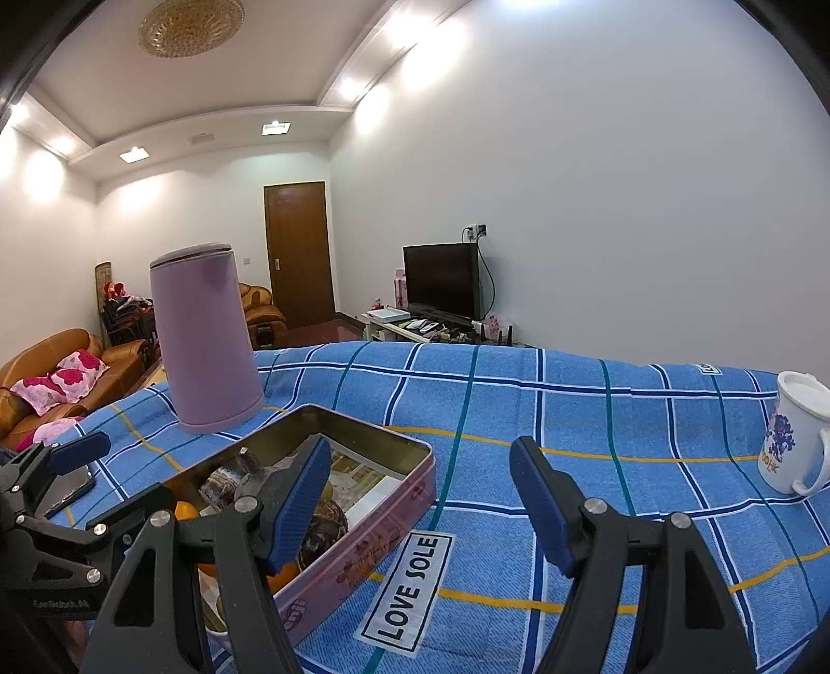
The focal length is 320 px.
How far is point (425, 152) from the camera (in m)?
1.995
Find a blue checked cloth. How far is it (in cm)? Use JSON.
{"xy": [655, 440], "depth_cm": 25.0}
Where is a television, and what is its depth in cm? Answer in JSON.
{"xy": [442, 272], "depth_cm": 195.3}
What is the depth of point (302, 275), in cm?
408.9
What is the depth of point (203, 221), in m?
3.210
